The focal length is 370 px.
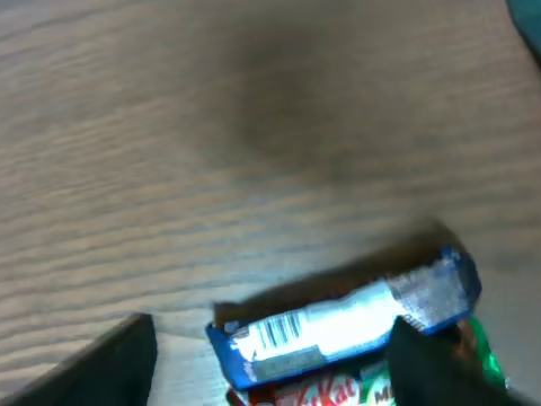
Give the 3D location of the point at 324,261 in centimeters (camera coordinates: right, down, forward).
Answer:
(2.9, 3.2, 19.9)

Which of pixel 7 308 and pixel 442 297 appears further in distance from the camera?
pixel 7 308

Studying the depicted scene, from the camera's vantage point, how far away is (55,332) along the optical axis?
21.8 cm

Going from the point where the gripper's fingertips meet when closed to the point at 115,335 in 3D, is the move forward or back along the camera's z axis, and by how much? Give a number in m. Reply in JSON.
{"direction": "back", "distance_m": 0.017}

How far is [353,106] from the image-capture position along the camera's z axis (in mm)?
194

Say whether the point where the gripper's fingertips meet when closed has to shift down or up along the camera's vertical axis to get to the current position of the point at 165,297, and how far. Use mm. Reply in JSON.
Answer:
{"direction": "down", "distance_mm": 20}

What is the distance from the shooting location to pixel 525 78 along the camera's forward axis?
184 millimetres

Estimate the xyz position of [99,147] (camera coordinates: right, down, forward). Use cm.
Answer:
(-9.9, -3.2, 21.0)

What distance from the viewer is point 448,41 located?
0.188m

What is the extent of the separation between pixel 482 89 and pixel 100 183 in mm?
214

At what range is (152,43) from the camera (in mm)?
204

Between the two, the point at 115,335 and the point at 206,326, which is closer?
the point at 115,335

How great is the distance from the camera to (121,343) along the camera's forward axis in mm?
76

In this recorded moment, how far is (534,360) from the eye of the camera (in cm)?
19.0

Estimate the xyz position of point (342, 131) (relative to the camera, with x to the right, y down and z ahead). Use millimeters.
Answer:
(38, -38, 195)

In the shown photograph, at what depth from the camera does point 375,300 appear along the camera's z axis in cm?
17.2

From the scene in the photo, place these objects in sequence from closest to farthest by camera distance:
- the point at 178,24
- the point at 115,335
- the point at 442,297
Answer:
the point at 115,335 < the point at 442,297 < the point at 178,24

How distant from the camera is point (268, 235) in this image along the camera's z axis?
0.202 meters

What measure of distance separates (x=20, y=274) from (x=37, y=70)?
12.2cm

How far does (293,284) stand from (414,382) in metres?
0.126

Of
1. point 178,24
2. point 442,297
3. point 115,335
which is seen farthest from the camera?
point 178,24

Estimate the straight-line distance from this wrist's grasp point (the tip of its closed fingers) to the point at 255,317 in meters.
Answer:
0.113

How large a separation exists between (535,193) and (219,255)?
0.555 ft

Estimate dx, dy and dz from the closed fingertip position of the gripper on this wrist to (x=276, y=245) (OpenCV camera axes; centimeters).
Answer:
(0.5, -1.1, 10.6)

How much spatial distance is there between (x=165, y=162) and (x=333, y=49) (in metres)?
0.110

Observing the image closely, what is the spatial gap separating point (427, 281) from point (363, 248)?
0.037 m

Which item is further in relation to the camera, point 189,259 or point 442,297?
point 189,259
